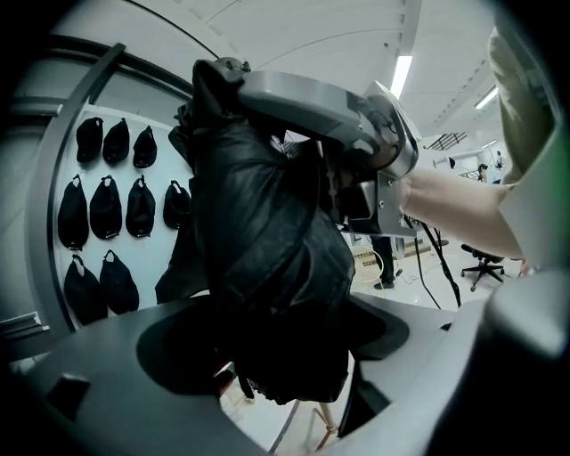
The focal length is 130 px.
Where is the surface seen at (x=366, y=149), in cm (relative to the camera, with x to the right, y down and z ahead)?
(7.5, -7.1, 9.9)

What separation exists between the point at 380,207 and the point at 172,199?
0.800 metres

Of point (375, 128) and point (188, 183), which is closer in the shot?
point (375, 128)

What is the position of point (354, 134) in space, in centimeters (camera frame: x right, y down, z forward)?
(5.7, -7.5, 8.8)

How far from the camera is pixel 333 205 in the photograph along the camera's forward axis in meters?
0.131

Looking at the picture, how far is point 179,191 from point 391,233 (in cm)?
85.5

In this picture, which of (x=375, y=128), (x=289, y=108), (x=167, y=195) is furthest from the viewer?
(x=167, y=195)

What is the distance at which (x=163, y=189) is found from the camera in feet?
1.797

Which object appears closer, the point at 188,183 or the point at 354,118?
the point at 354,118

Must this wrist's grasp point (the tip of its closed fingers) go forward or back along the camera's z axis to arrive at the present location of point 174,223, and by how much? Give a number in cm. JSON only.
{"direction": "forward", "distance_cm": 45.4}

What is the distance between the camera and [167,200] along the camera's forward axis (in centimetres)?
54.1

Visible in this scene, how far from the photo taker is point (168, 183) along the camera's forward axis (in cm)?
57.7

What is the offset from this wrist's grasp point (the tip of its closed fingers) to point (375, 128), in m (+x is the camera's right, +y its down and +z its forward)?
(0.080, -0.148, -0.015)

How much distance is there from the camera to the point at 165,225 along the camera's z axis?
53.6 centimetres

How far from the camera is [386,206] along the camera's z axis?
10.0 cm

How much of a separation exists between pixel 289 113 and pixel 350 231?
4.51 inches

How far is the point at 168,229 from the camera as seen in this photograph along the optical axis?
55.0cm

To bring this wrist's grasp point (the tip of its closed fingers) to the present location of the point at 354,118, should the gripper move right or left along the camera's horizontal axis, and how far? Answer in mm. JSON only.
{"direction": "right", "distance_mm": 44}

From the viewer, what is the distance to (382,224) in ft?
0.323

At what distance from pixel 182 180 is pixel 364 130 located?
0.892 metres

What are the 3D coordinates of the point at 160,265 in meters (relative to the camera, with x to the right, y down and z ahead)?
(-0.561, 0.176, 0.478)

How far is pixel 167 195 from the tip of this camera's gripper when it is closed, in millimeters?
769

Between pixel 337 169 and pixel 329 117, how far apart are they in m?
0.062

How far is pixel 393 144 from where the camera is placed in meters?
0.094

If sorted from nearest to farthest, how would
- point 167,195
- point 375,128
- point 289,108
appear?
point 289,108 < point 375,128 < point 167,195

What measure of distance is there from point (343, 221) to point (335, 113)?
95 millimetres

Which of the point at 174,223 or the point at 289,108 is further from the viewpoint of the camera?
the point at 174,223
